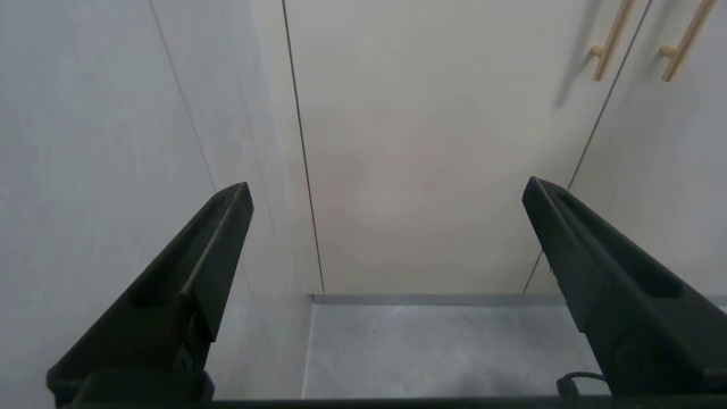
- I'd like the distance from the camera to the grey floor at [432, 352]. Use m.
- 0.760 m
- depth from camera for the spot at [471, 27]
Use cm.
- 39.5 cm
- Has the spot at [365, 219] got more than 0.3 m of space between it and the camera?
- yes
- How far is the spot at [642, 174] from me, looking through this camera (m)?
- 0.529 m
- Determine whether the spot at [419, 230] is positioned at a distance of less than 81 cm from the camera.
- yes
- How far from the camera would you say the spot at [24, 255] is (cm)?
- 13.1 cm
